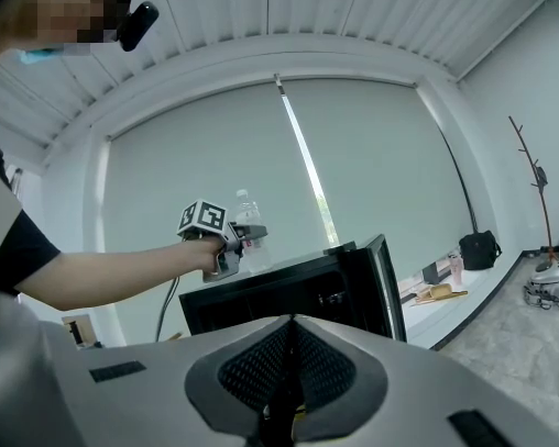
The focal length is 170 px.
(1) Can you estimate how far point (360, 120) is from point (391, 146) (cm)? Leave out the unit.
Solution: 35.8
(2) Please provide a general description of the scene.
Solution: The view looks up across a pale surface in a white room with a wide window covered by light blinds. An arm extends from the left, holding a gripper device with printed black-and-white markers beside a clear bottle, near an open black box-like appliance. A black bag and a slender brown stand are visible on the right.
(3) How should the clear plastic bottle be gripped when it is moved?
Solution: Gently, keeping it upright.
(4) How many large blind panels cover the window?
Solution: Two panels.
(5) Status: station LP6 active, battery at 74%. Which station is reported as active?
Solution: The active station is LP6.
